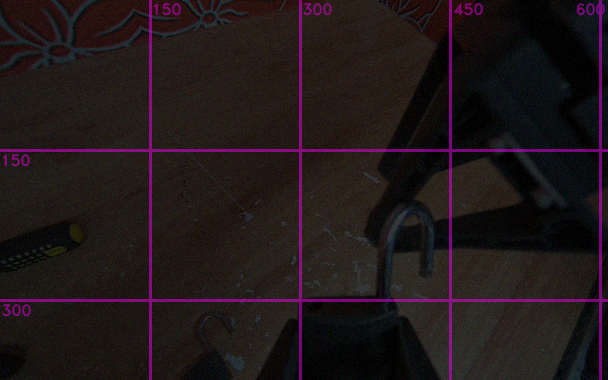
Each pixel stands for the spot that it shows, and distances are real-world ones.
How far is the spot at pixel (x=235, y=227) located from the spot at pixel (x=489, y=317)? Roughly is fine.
~313 millimeters.
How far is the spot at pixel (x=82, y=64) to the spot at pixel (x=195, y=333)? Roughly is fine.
~420 millimeters.
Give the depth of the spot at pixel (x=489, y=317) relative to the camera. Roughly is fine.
~297 millimeters.
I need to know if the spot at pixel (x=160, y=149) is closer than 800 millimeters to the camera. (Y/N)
Y.
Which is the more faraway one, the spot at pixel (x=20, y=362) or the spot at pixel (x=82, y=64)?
The spot at pixel (x=82, y=64).
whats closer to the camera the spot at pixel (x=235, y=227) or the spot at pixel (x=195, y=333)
The spot at pixel (x=195, y=333).
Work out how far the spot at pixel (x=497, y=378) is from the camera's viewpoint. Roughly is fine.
~268 millimeters.
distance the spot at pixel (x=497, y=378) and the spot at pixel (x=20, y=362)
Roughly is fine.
~438 millimeters.
